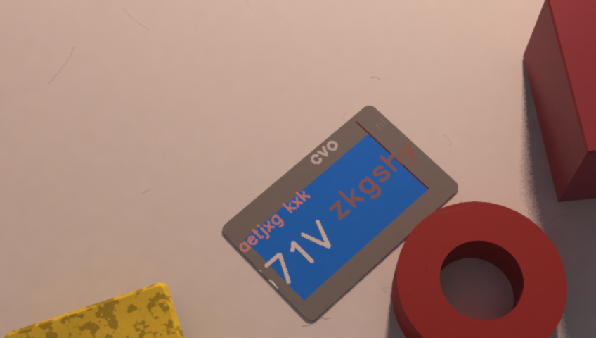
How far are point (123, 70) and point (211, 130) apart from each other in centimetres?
4.9

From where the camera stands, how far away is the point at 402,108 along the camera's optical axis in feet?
1.499

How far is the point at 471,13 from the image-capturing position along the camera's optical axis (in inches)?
18.84

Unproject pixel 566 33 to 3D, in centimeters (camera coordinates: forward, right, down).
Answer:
(42.0, 10.6, -5.3)

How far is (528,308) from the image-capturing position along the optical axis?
40.0 centimetres

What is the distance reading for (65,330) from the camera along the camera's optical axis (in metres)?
0.383

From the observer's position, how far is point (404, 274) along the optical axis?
40.4 cm

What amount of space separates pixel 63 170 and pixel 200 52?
0.080 m

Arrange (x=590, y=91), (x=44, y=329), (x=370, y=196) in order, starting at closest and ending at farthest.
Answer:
(x=44, y=329), (x=590, y=91), (x=370, y=196)

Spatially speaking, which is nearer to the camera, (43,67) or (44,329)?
(44,329)

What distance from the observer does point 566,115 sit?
0.416m

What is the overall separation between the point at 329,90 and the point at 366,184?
0.155 ft

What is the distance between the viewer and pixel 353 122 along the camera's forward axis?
1.486 feet

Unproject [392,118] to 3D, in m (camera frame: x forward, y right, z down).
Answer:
(0.455, 0.040, -0.021)

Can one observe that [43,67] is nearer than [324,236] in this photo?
No

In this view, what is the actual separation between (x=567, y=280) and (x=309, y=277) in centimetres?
10.3

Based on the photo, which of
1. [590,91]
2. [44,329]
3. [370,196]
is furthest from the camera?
[370,196]

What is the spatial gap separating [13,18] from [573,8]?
0.242 m

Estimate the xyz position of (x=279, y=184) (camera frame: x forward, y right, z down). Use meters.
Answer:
(0.440, -0.008, 0.007)

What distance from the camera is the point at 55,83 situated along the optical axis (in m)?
0.460

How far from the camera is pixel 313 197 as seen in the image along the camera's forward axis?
437mm

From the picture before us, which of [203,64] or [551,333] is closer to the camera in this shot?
[551,333]

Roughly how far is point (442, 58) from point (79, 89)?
15.9 cm
